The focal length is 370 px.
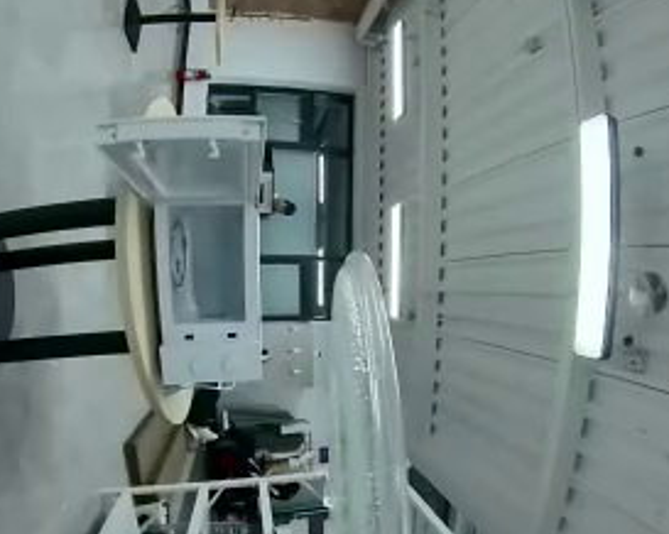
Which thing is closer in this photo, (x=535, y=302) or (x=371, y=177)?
(x=535, y=302)

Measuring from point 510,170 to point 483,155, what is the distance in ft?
1.497

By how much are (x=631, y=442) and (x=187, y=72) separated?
266.59 inches

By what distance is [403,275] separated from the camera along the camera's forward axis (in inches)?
172.27

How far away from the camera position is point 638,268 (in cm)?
179.4

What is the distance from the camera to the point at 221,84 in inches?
232.03

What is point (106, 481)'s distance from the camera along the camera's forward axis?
198.8cm

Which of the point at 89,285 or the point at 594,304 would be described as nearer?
the point at 594,304

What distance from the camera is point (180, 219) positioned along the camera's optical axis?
927mm

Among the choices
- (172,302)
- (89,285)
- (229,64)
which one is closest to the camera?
(172,302)

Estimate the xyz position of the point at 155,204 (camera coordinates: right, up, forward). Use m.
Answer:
(-0.431, 0.169, 0.903)

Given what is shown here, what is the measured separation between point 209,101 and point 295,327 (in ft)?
12.648

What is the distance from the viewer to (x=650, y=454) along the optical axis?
145.1cm

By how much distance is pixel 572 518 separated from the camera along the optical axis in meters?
1.812

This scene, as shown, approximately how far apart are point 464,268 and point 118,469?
3.497m

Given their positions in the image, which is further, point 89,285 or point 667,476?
point 89,285

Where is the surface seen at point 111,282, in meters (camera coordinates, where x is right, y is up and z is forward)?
(-1.689, -0.034, 2.672)

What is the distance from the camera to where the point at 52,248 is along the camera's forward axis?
133.9cm

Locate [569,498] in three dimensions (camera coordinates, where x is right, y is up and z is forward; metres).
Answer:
(1.641, -1.467, 1.892)

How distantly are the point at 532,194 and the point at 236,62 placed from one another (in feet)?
16.333

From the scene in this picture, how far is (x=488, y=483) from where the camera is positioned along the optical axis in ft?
9.032

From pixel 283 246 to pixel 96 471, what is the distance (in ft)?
15.037

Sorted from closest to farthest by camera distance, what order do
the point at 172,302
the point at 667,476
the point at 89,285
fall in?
the point at 172,302, the point at 667,476, the point at 89,285
